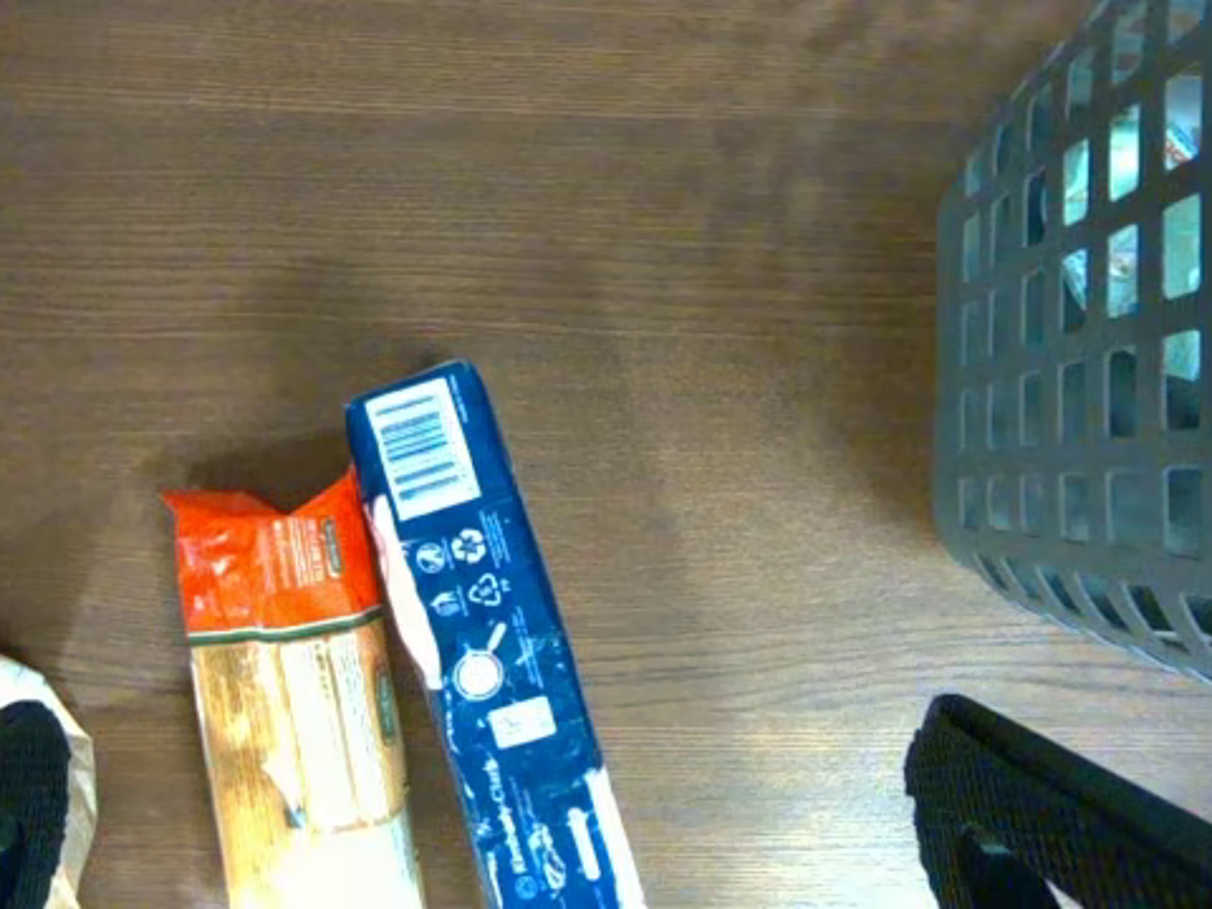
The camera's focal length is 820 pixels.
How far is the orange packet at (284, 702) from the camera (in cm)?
35.0
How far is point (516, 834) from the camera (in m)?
0.294
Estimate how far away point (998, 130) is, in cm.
31.8
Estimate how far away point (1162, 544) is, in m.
0.215
